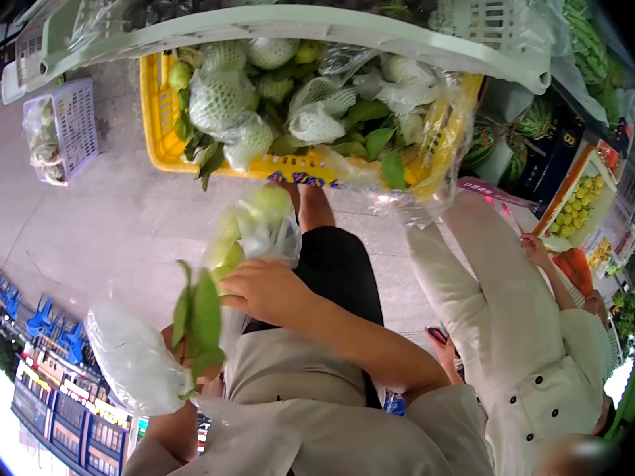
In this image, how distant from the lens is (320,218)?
30.92 inches

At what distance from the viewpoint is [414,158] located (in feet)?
1.75

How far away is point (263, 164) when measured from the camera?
0.46 m

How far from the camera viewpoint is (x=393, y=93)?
0.41 m

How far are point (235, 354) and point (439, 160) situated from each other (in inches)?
22.08

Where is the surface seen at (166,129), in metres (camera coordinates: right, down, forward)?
(-0.316, -0.232, 0.410)

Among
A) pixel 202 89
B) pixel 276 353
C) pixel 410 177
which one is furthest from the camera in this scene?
pixel 410 177

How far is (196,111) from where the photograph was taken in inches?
12.53

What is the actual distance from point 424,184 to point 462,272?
37.6cm

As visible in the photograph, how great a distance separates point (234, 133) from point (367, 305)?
0.45 m

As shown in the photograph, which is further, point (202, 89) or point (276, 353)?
point (276, 353)

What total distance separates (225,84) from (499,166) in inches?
27.85

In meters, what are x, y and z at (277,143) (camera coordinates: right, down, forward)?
(-0.077, -0.187, 0.456)

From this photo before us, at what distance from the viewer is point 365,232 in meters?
1.35

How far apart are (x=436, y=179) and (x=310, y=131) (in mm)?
265

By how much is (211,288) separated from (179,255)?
1.42 metres

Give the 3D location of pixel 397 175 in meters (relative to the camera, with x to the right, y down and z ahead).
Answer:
(0.148, -0.115, 0.426)

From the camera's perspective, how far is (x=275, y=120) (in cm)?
46.7

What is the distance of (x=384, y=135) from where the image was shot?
462 millimetres

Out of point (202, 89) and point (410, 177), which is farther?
point (410, 177)

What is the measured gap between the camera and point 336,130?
43.2 cm

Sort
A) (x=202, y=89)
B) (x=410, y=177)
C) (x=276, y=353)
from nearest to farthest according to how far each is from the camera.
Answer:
(x=202, y=89) → (x=276, y=353) → (x=410, y=177)
